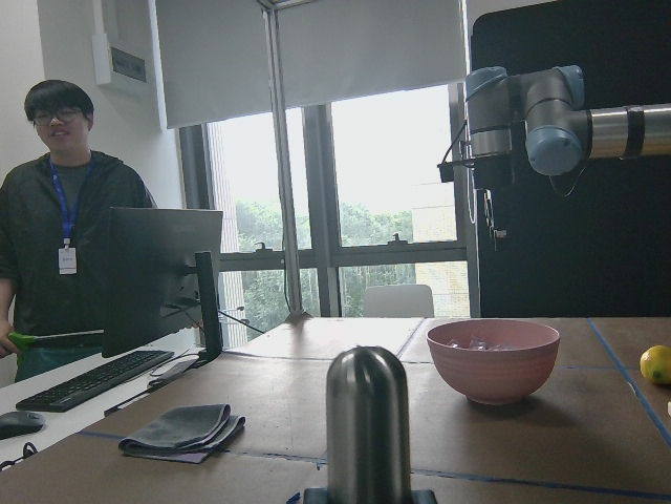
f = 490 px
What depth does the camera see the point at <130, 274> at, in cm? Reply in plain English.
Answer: The point at <130, 274> lies at roughly 105.6 cm from the camera.
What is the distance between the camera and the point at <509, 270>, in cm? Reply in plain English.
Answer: The range from the camera to the point at <509, 270> is 213.7 cm.
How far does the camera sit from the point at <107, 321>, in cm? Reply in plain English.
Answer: Along the camera's viewing axis, the point at <107, 321> is 100.5 cm out.
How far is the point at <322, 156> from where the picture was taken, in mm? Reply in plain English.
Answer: The point at <322, 156> sits 2838 mm from the camera.
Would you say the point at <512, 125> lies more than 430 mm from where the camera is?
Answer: yep
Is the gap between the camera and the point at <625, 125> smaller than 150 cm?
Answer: yep
